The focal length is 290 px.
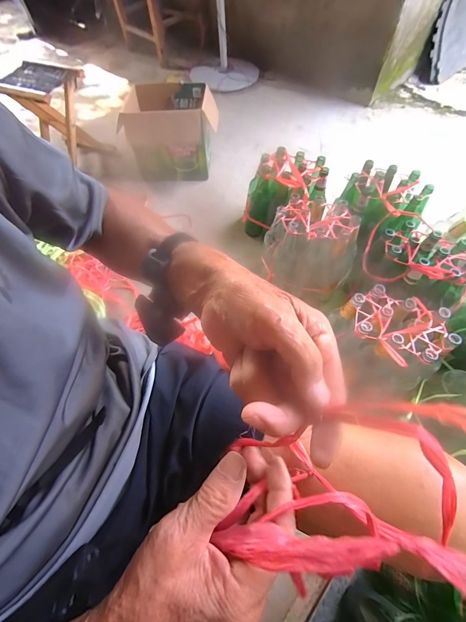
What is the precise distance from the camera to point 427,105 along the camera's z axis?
1.535m

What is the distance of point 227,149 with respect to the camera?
138.9 centimetres

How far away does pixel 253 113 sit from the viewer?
5.238 ft

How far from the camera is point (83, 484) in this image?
273mm

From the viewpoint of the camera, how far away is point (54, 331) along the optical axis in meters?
0.240

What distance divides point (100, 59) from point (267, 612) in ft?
10.111

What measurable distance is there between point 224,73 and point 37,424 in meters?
2.180

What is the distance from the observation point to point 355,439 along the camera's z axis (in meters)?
0.272

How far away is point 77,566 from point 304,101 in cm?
203.9

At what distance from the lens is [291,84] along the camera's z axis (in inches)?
66.94

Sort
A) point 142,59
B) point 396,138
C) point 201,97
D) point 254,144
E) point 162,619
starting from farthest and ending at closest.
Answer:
1. point 142,59
2. point 396,138
3. point 254,144
4. point 201,97
5. point 162,619

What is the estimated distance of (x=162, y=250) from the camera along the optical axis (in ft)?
0.924

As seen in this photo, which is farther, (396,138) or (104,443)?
(396,138)

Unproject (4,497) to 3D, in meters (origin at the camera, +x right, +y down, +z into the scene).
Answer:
(-0.185, 0.151, 0.233)

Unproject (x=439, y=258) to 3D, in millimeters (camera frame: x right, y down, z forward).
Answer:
(504, -127, 704)

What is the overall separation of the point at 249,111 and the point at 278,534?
6.231 feet

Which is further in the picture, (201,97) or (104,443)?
(201,97)

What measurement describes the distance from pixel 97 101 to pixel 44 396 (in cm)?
206.0

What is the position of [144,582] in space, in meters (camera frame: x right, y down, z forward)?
(-0.051, 0.158, 0.168)

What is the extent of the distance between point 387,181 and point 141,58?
220.4 cm

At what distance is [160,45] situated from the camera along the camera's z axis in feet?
5.930

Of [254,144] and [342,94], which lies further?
[342,94]

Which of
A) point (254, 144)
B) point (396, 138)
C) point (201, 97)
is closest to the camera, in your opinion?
point (201, 97)
